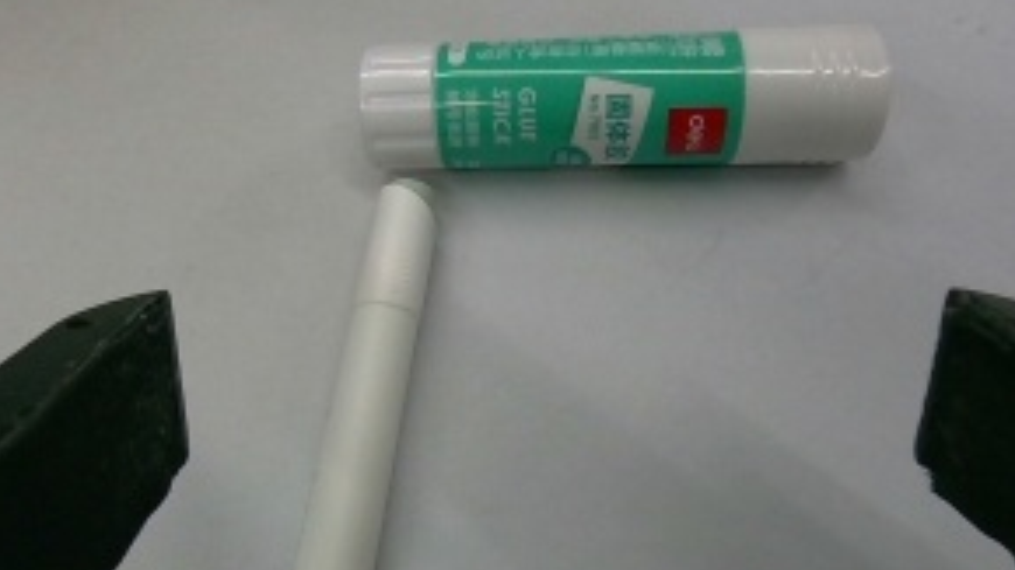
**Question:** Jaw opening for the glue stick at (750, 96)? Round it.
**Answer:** 1 inch.

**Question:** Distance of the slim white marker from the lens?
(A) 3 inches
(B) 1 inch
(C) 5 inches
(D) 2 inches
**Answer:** C

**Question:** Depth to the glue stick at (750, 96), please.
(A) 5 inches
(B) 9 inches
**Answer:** A

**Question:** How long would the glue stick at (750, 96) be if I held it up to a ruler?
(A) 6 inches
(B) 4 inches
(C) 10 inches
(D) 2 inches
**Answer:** B

